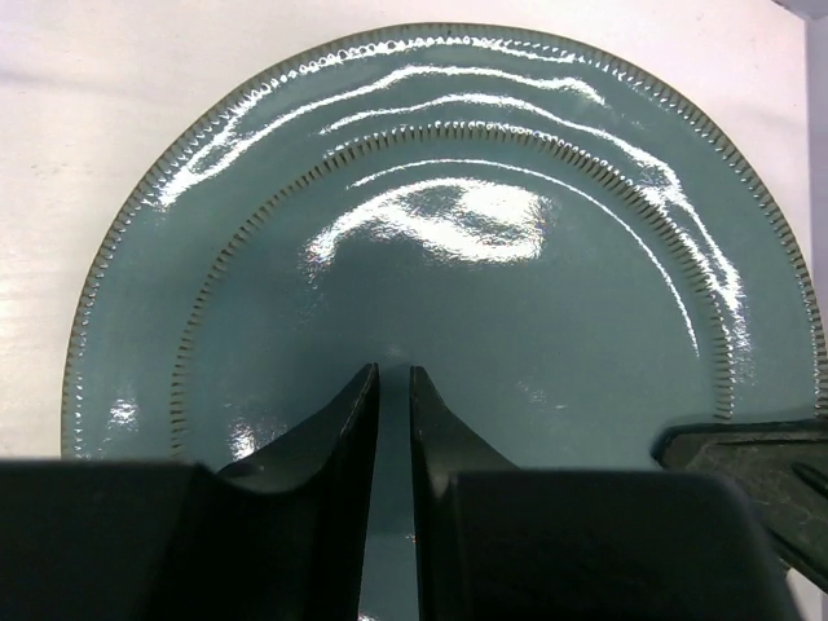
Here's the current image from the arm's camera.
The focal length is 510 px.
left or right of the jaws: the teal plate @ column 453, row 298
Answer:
right
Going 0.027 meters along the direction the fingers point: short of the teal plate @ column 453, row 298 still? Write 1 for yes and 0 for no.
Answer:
0
